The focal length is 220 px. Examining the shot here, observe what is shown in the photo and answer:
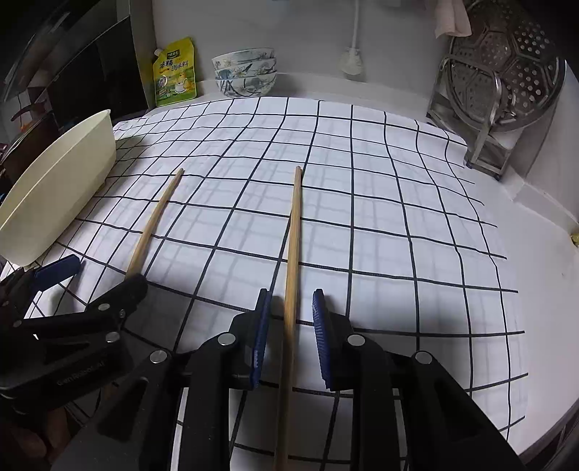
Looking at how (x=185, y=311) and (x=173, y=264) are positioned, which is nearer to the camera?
(x=185, y=311)

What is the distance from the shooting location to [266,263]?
5.70 inches

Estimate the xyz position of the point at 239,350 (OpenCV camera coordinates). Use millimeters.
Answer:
(-19, 38, 74)

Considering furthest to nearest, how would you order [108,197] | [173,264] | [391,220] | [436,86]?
1. [436,86]
2. [108,197]
3. [391,220]
4. [173,264]

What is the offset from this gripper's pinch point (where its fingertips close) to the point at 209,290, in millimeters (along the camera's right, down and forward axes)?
(-52, -9, 3)

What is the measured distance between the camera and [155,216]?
0.17 metres

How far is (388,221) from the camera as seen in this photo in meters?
0.17

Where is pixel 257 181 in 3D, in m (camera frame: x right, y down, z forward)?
(-0.030, -0.060, 0.196)

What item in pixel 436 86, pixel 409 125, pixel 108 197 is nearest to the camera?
pixel 108 197

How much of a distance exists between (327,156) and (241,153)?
9.4 centimetres

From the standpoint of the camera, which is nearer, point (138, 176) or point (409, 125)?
point (138, 176)

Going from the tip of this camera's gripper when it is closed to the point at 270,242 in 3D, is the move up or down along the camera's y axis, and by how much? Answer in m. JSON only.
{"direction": "up", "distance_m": 0.040}

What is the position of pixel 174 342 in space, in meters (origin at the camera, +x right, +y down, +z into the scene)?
(-0.069, 0.057, 0.111)

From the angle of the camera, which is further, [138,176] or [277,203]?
[138,176]

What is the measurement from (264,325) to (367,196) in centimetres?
14.4

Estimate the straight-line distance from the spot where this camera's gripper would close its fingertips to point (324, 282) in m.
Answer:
0.03

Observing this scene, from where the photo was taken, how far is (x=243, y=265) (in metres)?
0.14

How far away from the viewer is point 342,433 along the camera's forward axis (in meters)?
0.08

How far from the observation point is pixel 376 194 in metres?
0.19

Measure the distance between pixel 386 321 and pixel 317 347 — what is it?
0.146 ft

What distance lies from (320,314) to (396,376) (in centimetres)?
4.5

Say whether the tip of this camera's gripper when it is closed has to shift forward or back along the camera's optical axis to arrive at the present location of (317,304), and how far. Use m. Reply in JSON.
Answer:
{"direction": "back", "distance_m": 0.021}

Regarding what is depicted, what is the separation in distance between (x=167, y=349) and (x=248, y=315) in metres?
0.06

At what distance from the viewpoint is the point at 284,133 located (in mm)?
257

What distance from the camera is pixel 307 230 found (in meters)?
0.16

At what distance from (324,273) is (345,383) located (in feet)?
0.27

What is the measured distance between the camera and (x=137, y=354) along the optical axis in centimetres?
10.3
